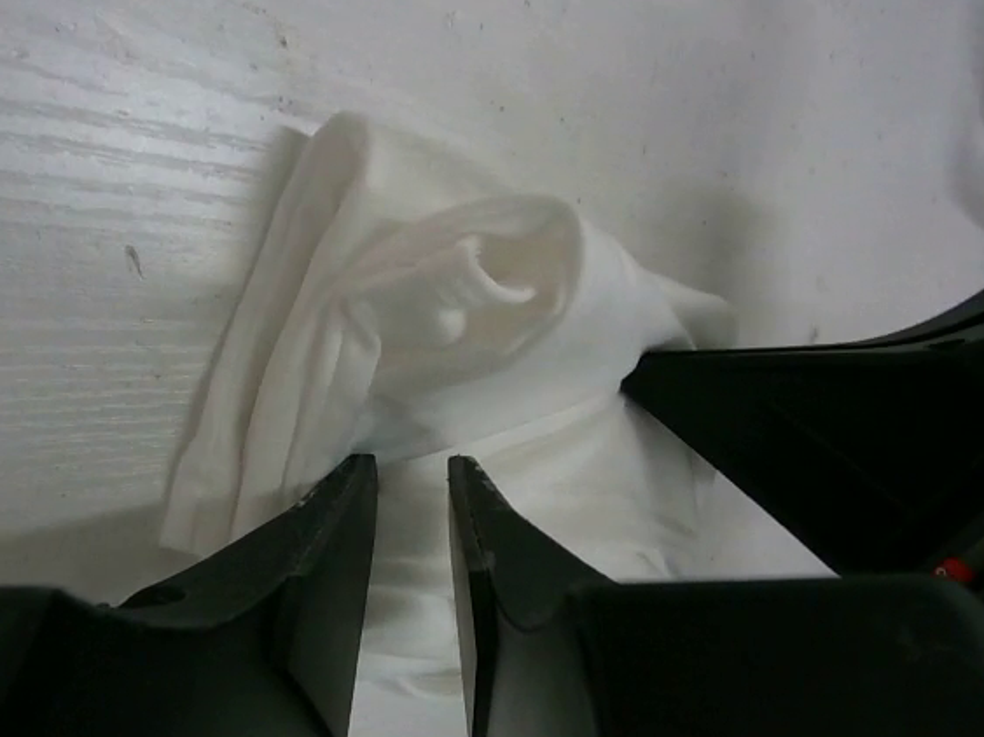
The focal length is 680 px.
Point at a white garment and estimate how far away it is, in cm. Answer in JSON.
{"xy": [430, 315], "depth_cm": 14.5}
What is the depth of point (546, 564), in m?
0.085
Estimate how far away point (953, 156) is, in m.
0.407
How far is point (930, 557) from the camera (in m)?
0.170
